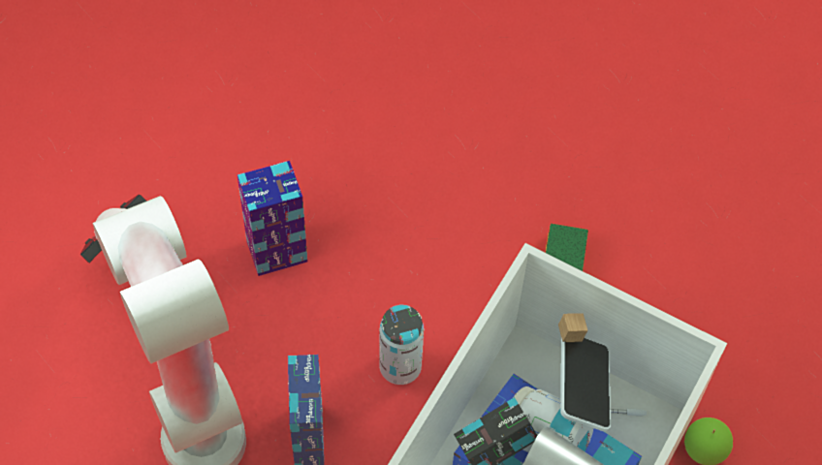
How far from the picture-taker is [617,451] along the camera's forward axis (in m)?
2.062

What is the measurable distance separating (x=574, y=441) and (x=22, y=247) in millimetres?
895

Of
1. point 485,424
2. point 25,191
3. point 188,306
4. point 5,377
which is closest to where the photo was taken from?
point 188,306

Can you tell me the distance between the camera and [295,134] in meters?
2.394

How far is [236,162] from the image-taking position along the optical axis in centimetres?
236.5

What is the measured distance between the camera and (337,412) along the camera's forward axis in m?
2.154

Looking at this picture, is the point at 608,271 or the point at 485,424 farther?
the point at 608,271

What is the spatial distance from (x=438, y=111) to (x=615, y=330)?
0.529 metres

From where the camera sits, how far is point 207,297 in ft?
5.584

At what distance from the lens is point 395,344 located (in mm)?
2068

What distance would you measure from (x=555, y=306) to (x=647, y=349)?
0.141 m

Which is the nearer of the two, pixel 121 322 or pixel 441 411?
pixel 441 411

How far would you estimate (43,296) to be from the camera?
223.7cm

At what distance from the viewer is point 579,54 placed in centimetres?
248.7

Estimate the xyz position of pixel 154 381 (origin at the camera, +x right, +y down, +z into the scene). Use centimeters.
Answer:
(-37.1, 21.5, 217.2)

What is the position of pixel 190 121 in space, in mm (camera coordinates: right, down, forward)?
(-353, -177, 2402)

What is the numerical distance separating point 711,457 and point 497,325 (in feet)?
1.140
